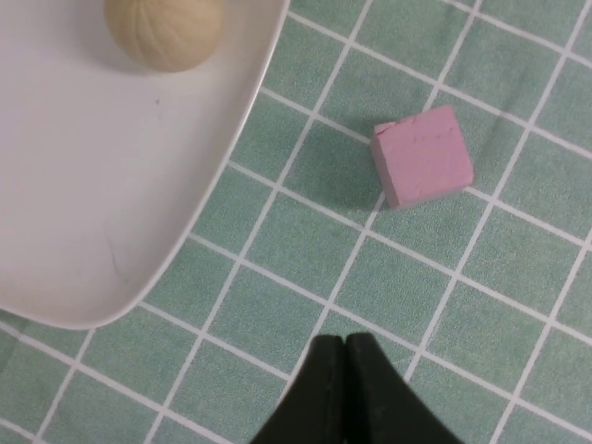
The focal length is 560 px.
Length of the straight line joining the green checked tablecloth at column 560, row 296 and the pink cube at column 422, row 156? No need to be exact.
0.10 m
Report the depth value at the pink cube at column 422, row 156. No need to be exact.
0.23 m
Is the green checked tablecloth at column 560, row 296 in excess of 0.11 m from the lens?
yes
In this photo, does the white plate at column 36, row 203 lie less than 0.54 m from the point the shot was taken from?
yes
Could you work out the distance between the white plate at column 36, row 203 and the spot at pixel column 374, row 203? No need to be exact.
0.16 m
